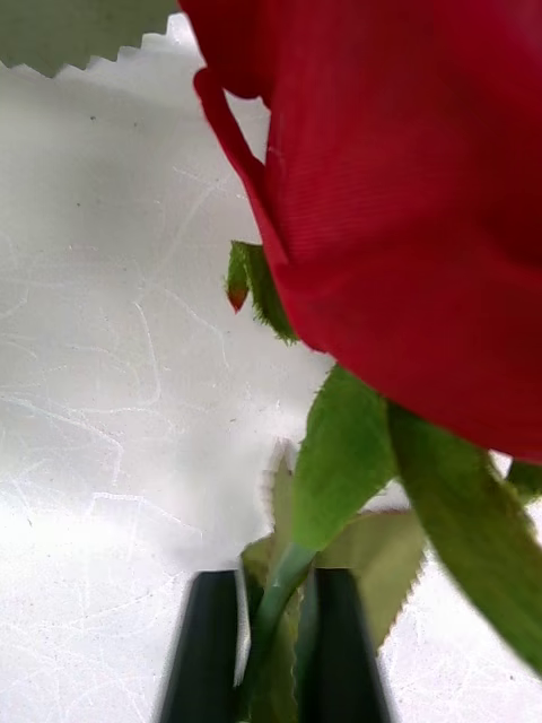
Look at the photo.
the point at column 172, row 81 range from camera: 8 cm
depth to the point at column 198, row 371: 10 cm
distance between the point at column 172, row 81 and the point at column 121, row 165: 2 cm
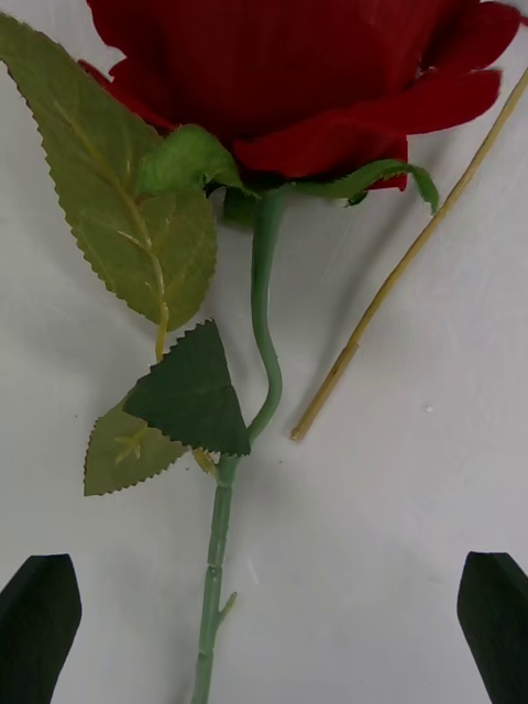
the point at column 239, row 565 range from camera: 15 cm
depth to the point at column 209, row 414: 9 cm
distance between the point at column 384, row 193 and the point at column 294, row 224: 3 cm
